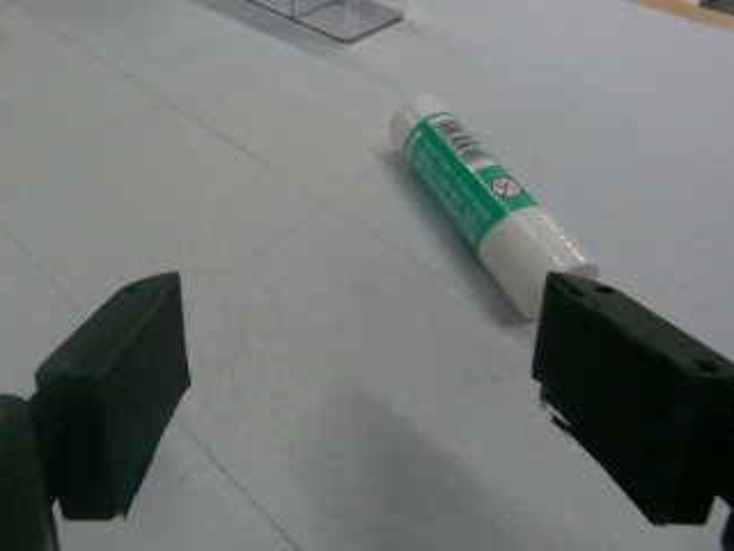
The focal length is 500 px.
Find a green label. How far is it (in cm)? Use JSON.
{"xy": [475, 191], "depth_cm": 16.6}
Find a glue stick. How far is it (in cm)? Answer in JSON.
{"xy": [524, 246], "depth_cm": 15.0}
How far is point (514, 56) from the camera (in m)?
0.28
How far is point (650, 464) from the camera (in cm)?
6.9
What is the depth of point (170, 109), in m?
0.23
